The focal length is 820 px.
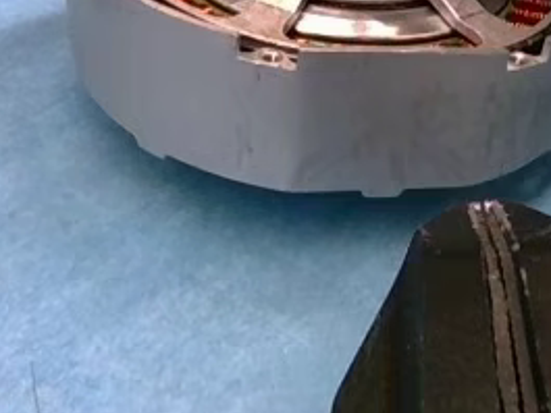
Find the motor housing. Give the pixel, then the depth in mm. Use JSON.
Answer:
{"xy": [304, 115], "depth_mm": 111}

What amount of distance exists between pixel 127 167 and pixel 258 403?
50 millimetres

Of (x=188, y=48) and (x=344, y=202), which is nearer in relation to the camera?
(x=188, y=48)

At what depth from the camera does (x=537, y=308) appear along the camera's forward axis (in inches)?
2.89

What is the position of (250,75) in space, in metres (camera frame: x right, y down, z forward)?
(-0.003, -0.017, 0.108)

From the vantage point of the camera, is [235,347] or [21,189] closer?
[235,347]

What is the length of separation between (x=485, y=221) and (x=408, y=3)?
5.1 cm

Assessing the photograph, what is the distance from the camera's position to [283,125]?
4.45 inches

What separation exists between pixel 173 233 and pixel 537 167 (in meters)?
0.067

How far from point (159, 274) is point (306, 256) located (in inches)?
0.85

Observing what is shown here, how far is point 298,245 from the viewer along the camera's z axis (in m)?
0.129

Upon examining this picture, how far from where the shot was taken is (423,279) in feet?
0.256

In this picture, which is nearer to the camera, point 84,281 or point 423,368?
point 423,368

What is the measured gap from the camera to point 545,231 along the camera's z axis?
85 mm

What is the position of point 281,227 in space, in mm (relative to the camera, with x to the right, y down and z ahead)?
(1, 3, 132)

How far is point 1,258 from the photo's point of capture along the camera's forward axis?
0.123 m

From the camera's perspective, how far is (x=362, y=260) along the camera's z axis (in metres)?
0.127

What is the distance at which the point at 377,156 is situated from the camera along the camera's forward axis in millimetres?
117
